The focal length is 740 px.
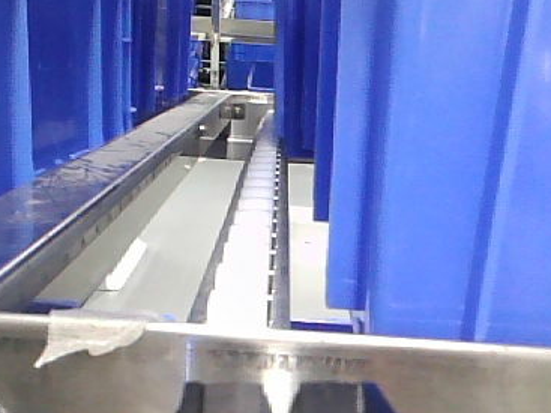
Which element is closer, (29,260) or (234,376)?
(234,376)

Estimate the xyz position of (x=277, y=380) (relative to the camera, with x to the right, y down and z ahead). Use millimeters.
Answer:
(0, 46, 196)

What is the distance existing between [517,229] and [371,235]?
41mm

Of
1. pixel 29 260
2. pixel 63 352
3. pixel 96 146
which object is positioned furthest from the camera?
pixel 96 146

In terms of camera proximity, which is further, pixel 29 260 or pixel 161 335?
pixel 29 260

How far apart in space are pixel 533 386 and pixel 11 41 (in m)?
0.265

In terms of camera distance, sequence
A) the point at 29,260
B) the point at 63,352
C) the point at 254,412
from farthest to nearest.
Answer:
the point at 29,260
the point at 63,352
the point at 254,412

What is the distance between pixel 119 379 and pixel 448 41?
0.396ft

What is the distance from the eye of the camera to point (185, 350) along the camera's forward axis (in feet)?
0.638

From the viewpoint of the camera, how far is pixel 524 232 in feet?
0.668

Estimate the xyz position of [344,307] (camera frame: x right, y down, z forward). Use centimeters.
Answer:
(2.3, 3.3, 24.4)

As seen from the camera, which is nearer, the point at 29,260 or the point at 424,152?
the point at 424,152

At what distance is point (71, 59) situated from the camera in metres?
0.467

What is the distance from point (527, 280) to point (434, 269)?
2.6 centimetres

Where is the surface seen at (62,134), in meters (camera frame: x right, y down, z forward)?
(-0.129, -0.044, 0.456)

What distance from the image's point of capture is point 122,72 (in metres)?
0.589

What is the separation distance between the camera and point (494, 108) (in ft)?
0.640

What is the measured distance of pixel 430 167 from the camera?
0.667ft

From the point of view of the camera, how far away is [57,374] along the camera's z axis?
0.189m

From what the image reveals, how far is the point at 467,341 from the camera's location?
201 millimetres

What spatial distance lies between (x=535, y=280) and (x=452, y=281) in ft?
0.074

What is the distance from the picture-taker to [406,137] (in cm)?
20.3

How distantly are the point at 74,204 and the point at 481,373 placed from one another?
0.192 meters
